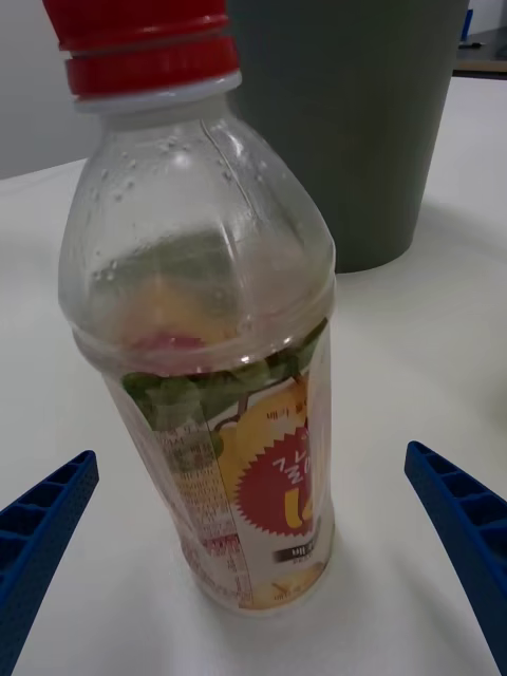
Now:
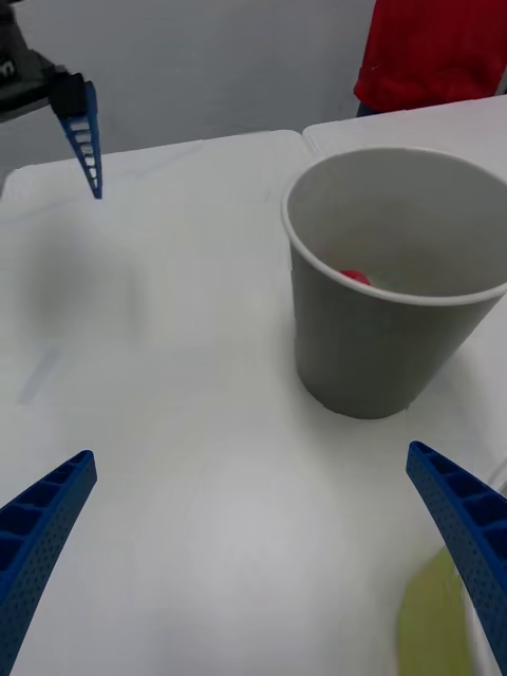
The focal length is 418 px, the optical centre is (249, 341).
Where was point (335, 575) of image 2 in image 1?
[417, 413]
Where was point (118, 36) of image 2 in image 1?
out of view
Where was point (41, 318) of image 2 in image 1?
out of view
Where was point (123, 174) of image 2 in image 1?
[15, 189]
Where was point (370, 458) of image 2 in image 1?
[390, 298]
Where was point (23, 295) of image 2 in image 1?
out of view
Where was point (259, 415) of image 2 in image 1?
hidden
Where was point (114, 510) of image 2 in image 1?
[48, 446]
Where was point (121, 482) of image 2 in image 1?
[55, 412]
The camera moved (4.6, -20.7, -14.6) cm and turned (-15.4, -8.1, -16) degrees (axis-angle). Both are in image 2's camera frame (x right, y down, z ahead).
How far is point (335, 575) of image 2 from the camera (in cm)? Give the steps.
In image 1: (417, 413)
Lens distortion: small
With the camera's turn undone = (417, 413) rotated by (15.4, 8.1, 16) degrees = (472, 356)
Disparity in y = 356 - 575 = -219 px
Pixels from centre = 356 - 341 = 15 px
Depth = (focal length · move down - pixels from centre · move ahead) / disparity = (418 · (-20.7) - 15 · (-14.6)) / (-219) = (-8652.6 - (-219)) / (-219) = -8433.6 / (-219) = 38.5 cm
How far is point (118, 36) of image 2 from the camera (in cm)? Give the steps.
In image 1: out of view, so can't triangulate
Depth by eye ≈ 127.8 cm
